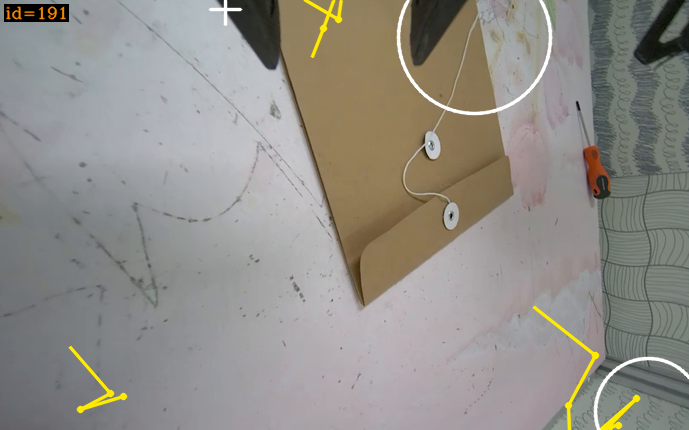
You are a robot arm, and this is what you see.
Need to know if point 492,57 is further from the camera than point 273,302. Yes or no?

Yes

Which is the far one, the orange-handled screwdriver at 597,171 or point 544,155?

orange-handled screwdriver at 597,171

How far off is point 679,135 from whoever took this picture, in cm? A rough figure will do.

44

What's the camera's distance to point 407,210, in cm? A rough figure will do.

24

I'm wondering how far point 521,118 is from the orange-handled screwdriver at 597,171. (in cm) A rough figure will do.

22

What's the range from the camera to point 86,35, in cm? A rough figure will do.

13

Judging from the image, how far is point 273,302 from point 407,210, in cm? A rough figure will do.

13

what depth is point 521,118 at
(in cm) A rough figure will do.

35

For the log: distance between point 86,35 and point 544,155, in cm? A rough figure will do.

47

